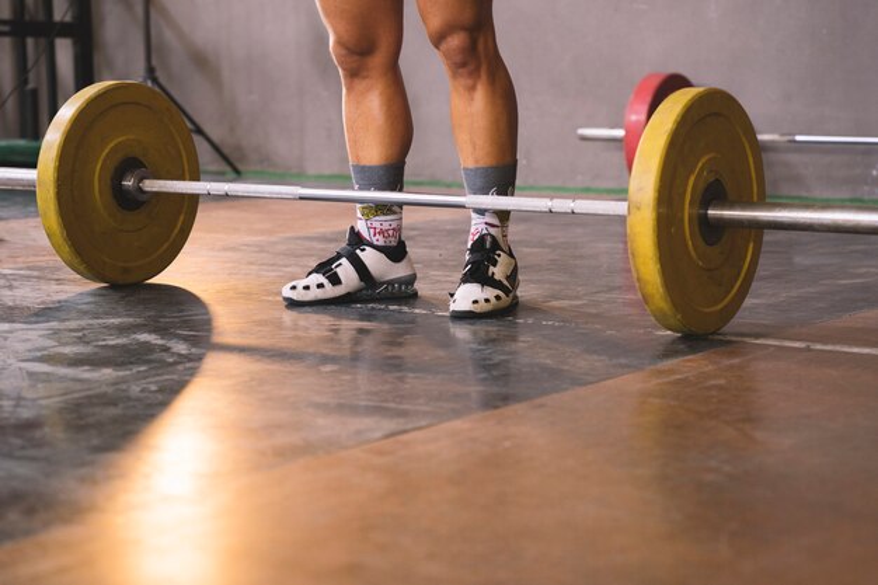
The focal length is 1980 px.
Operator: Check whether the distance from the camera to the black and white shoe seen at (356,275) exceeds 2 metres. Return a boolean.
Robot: true
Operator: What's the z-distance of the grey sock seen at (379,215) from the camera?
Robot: around 4.1 metres
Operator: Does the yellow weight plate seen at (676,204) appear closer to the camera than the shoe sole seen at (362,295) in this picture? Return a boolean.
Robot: true
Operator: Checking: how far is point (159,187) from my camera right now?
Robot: around 4.1 metres
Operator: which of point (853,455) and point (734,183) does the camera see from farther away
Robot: point (734,183)
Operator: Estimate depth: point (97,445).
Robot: around 2.9 metres
